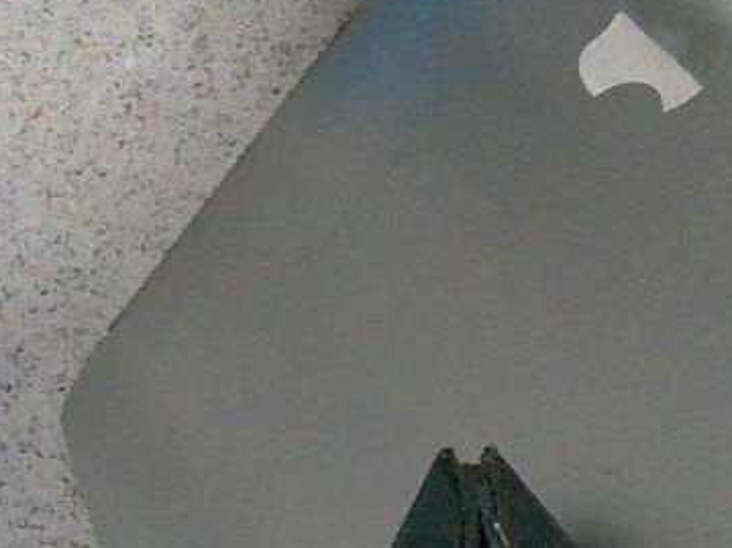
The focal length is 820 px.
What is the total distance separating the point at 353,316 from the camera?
202mm

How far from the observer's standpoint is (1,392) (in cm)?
23.9

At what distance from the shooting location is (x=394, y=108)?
0.213 m

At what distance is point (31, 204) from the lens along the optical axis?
0.816 ft

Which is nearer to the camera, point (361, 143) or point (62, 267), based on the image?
point (361, 143)

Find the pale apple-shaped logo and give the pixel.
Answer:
(671,33)

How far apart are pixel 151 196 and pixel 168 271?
2.7 cm

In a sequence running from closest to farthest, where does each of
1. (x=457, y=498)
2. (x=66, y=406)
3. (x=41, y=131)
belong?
(x=457, y=498)
(x=66, y=406)
(x=41, y=131)

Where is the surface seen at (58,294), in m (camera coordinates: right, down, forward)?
(-0.090, 0.006, 0.240)

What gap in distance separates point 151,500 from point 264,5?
14.3 cm

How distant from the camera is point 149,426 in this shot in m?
0.215

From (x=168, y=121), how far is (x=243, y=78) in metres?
0.026

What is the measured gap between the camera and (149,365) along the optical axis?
218 millimetres

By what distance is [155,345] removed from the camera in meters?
0.219

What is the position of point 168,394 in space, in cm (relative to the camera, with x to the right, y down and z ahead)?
(-5.2, 3.2, 21.5)

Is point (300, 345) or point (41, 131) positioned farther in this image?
point (41, 131)

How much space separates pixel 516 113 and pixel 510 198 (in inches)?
0.90

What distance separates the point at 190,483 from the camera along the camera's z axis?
0.683 feet
